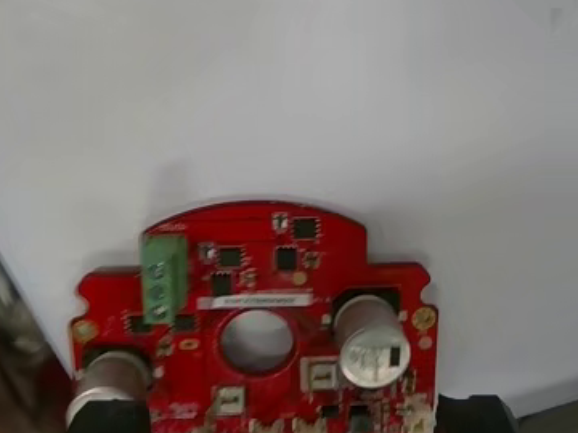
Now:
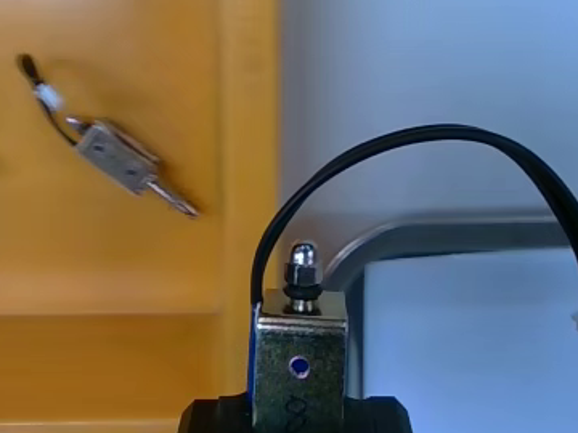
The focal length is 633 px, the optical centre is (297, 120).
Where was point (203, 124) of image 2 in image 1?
out of view
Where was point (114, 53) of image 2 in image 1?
out of view
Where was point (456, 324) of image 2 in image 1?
out of view
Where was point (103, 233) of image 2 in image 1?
out of view
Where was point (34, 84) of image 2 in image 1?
out of view
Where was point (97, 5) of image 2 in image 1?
out of view
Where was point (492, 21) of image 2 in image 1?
out of view
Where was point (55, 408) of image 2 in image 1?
out of view
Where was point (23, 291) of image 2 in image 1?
out of view
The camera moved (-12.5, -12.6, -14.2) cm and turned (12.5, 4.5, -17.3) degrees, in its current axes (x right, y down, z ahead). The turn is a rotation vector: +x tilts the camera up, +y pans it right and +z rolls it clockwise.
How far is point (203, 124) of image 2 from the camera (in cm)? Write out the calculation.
In image 1: out of view, so can't triangulate
Depth ≈ 25.3 cm
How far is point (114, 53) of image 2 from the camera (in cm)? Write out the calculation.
In image 1: out of view, so can't triangulate
Depth ≈ 24.7 cm
